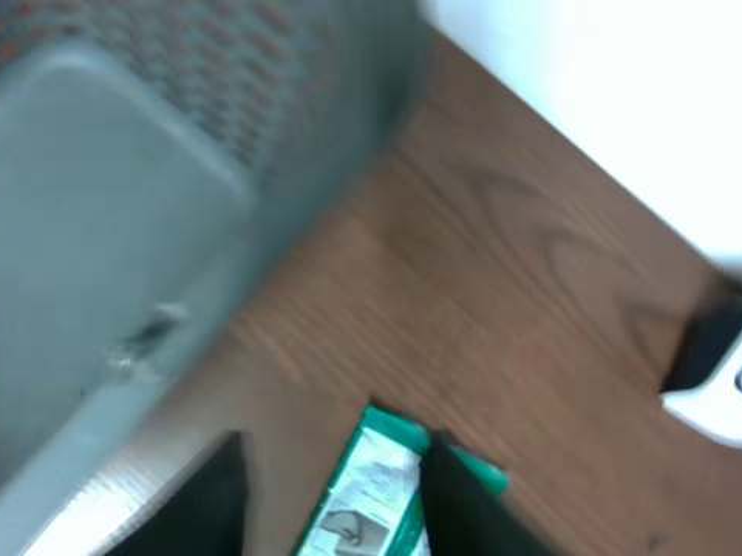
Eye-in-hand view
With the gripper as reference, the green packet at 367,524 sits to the right.
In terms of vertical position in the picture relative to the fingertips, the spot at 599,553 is further down.
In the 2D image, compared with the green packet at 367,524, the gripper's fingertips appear higher.
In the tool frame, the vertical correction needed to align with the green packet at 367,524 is 28cm down.
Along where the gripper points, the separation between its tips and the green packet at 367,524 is 20cm.
